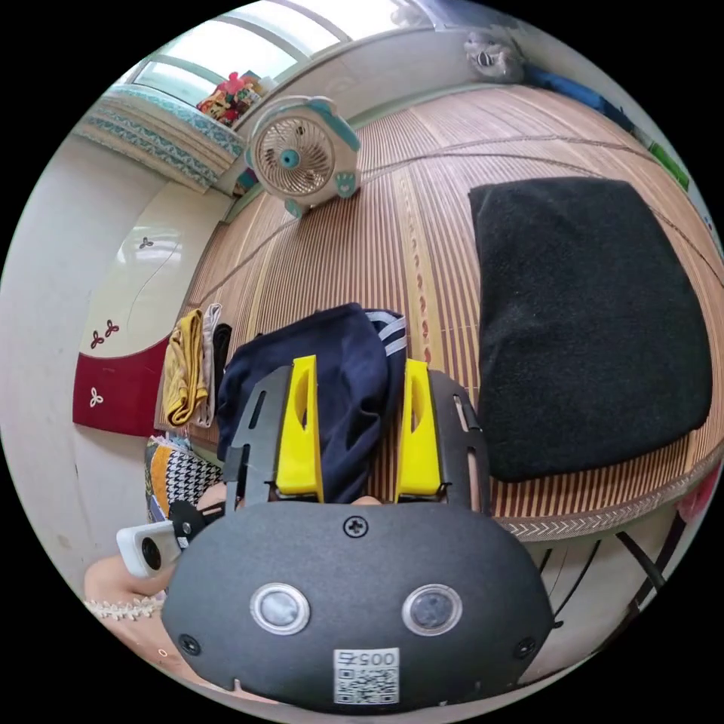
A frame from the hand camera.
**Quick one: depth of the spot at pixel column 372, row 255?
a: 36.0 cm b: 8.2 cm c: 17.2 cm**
a

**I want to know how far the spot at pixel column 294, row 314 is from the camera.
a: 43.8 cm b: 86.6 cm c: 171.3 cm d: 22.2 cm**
a

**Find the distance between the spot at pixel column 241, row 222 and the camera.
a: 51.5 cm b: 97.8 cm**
b

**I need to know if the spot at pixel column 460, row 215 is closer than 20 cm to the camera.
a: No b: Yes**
a

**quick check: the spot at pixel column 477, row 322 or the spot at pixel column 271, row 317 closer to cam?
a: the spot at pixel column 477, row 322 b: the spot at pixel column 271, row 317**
a

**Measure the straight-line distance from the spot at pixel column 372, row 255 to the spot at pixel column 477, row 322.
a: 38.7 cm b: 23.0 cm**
b

